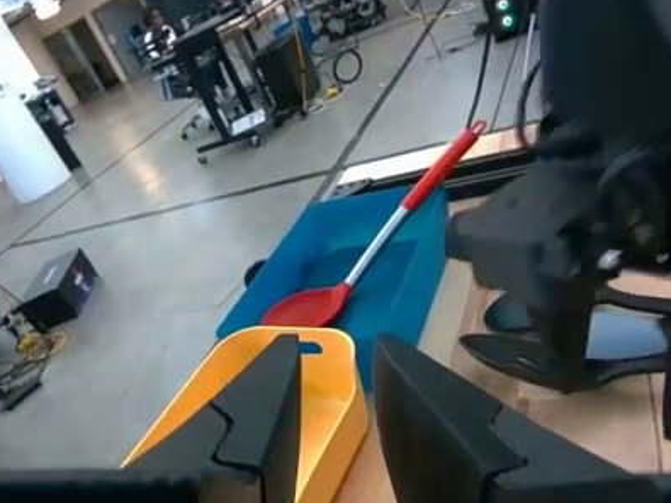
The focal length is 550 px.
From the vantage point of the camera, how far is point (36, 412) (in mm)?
2421

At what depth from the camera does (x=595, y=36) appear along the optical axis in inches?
6.88

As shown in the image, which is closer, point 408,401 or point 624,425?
point 408,401

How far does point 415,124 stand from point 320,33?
244.0 cm

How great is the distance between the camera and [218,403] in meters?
0.074

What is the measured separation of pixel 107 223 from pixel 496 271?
451.8cm

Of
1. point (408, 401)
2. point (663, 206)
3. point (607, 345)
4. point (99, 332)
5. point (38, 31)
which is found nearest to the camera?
point (408, 401)

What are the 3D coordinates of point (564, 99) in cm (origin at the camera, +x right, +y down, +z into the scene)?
(7.6, -5.1, 19.1)

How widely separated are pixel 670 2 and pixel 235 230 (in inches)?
122.94

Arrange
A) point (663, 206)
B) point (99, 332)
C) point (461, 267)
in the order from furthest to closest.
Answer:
point (99, 332)
point (461, 267)
point (663, 206)

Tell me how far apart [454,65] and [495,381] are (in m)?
3.933

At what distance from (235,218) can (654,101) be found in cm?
326.6

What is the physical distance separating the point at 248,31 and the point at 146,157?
70.58 inches

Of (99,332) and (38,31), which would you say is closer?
(99,332)

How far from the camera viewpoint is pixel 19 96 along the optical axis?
5302 mm

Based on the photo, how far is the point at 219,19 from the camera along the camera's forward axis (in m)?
4.087

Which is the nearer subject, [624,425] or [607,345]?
[624,425]

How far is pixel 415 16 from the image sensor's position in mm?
5442

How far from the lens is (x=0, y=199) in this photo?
5.936 m

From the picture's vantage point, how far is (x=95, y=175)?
5.595m

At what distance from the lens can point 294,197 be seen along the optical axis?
3.260 m

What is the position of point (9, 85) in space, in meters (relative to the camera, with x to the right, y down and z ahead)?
(-3.259, -1.658, 5.225)

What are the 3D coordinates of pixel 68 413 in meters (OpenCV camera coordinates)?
(-1.169, 0.712, 2.296)
